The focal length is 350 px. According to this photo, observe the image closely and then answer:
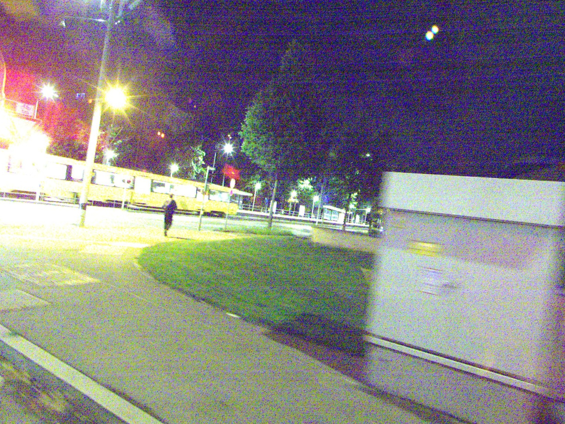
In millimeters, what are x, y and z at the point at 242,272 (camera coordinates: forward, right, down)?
(6508, -745, 1095)

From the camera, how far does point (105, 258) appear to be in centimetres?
763

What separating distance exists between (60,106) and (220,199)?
2794cm

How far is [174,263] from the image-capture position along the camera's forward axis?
23.8 feet

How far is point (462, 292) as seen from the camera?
2.85 m

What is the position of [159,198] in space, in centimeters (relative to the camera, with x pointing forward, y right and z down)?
(3383, -1189, -122)

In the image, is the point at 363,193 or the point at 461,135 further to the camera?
the point at 363,193

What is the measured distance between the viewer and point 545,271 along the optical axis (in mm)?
2606

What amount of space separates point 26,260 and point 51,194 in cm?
2351

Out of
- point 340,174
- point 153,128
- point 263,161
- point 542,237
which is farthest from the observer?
point 153,128

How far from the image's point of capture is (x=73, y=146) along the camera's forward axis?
51192 mm

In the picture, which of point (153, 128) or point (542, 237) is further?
point (153, 128)

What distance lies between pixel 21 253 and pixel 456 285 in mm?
7965

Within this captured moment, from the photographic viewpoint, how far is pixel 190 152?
56.9 meters

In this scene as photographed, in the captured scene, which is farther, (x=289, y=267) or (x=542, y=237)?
(x=289, y=267)

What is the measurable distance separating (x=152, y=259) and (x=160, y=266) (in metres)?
0.88

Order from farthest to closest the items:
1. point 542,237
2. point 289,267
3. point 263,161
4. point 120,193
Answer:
point 120,193
point 263,161
point 289,267
point 542,237

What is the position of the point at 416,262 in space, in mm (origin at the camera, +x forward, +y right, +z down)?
(3045, 1178, 425)

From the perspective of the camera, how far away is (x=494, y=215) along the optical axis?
2.74m

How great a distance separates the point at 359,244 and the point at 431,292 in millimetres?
5648

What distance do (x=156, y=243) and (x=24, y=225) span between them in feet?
18.5

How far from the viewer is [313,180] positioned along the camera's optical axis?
2816 cm

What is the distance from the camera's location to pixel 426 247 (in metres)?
3.03
